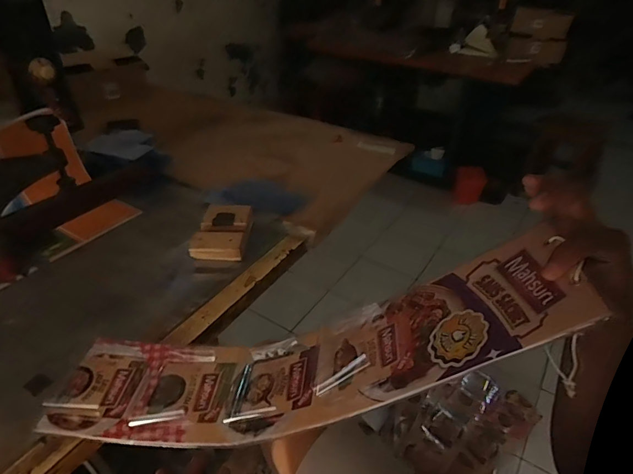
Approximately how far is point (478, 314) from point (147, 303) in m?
0.453

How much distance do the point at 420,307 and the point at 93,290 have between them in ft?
1.591

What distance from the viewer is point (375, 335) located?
411 millimetres

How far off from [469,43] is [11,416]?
8.881ft

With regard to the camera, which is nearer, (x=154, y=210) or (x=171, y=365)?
(x=171, y=365)

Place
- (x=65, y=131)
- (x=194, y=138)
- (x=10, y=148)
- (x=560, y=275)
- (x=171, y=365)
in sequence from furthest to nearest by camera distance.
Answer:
(x=194, y=138)
(x=65, y=131)
(x=10, y=148)
(x=171, y=365)
(x=560, y=275)

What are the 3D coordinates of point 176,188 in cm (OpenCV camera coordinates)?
(-28.4, -9.9, 83.8)

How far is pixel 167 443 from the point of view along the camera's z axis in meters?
0.416

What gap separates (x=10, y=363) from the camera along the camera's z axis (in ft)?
1.653

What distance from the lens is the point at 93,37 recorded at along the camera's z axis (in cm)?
194.9

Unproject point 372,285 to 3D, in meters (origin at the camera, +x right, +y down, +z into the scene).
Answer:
(0.283, 0.242, 2.074)

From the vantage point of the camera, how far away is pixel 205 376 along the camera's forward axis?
0.479m

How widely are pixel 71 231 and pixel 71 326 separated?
23.4cm

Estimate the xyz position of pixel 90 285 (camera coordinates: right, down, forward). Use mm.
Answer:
(-341, 74, 624)

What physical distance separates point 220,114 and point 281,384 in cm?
99.3

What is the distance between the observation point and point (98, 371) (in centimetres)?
49.1

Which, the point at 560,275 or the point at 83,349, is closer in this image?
the point at 560,275

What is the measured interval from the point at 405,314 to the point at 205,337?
0.945 feet

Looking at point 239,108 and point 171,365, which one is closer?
point 171,365

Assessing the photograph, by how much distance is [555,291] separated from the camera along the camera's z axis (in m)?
0.308

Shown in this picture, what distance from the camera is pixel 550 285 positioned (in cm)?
31.3

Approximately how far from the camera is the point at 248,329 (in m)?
1.743

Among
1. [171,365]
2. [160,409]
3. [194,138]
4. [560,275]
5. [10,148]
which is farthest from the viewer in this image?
[194,138]
